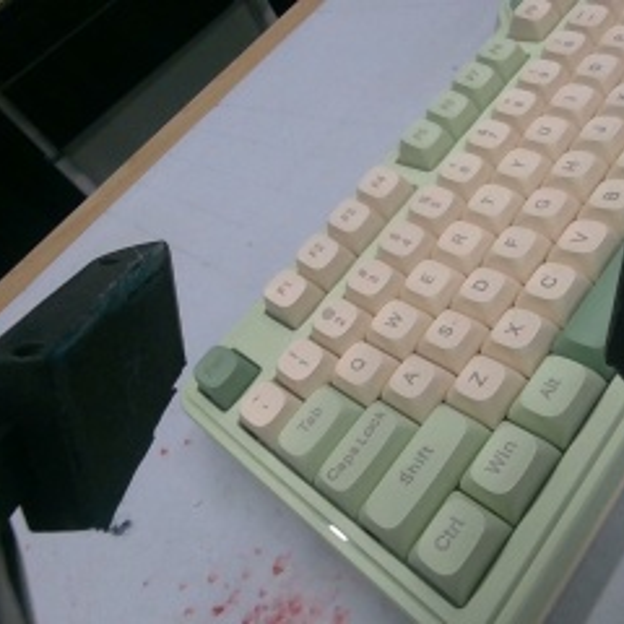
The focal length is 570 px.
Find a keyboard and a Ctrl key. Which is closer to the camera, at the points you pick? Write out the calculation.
Keyboard: pixel (409, 391), depth: about 16.7 cm
Ctrl key: pixel (453, 555), depth: about 13.6 cm
Depths: 13.6 < 16.7
Closer: Ctrl key
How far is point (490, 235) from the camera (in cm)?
19.5
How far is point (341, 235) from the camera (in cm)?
21.6
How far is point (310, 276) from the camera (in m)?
0.212
